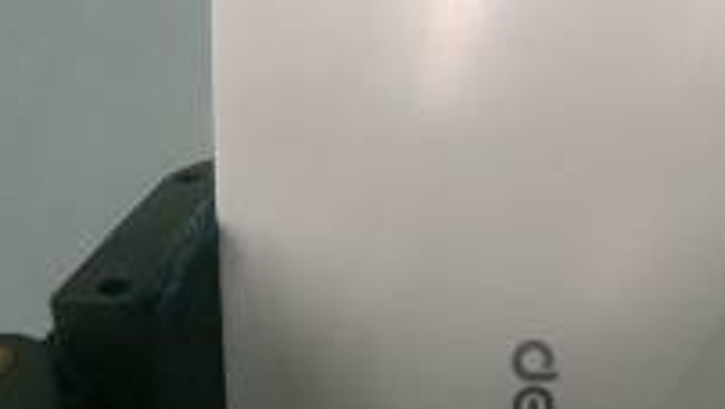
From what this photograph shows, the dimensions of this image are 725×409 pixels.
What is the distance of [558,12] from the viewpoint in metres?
0.08

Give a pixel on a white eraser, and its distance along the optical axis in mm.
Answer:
[511, 260], 77 mm

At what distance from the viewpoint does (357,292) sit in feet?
0.26

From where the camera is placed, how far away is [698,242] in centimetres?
7.5

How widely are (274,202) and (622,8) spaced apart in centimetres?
4.0

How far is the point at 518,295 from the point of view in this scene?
7.7cm

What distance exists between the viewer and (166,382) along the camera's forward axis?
68mm

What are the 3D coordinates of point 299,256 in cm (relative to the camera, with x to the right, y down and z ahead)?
(-0.6, 0.5, 8.0)

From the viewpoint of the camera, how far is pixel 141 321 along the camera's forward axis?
0.07 meters

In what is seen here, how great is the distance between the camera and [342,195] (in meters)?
0.08

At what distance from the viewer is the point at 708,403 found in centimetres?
7.6

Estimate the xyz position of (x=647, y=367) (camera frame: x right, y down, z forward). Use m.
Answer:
(0.029, 0.017, 0.076)

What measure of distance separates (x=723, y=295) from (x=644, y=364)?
0.036ft

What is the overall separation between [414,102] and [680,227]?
0.097 ft

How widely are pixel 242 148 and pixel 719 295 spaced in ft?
0.17
